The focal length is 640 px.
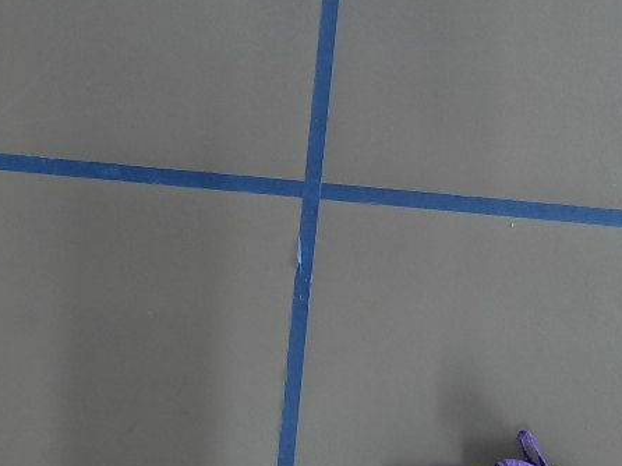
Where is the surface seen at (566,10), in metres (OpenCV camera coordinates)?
(0.152, -0.132, 0.391)

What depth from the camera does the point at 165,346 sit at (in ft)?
1.238

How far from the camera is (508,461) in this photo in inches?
13.63

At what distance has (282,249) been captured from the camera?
1.251ft

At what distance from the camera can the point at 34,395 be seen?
374mm

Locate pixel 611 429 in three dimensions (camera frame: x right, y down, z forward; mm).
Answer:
(177, 116, 382)

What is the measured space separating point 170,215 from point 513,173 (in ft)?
0.672

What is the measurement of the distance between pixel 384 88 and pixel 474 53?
5.8cm

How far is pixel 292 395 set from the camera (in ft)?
1.241

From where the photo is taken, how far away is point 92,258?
1.243ft

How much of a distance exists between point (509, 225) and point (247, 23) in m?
0.197

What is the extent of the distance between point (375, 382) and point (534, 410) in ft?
0.312

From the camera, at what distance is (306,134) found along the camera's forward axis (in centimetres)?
38.4

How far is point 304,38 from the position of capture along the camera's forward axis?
0.387 metres

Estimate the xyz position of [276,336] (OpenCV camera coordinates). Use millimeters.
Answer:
(-20, 61, 379)

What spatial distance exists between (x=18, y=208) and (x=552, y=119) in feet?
1.054

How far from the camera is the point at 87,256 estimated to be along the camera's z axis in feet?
1.243

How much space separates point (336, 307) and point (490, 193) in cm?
11.3
